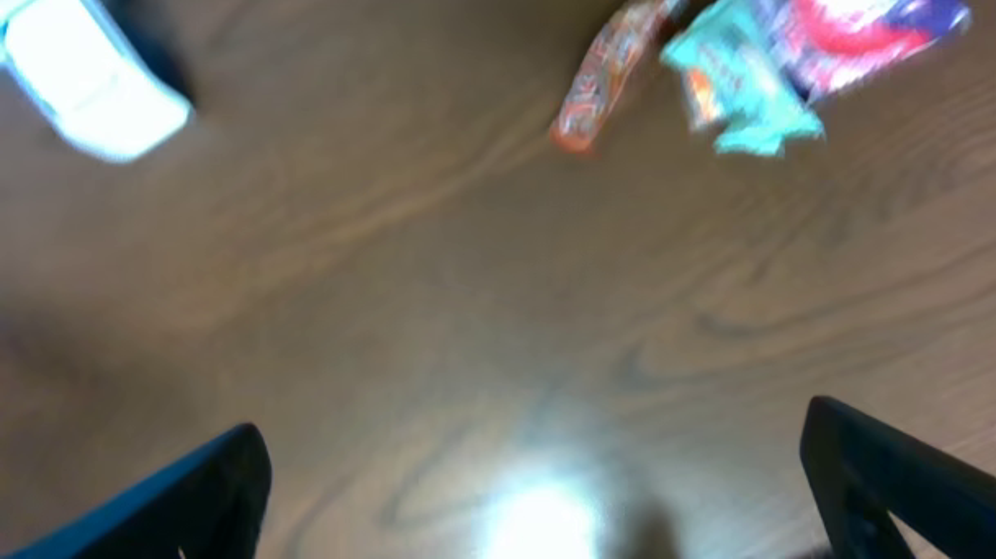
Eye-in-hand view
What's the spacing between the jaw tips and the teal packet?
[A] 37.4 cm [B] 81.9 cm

A

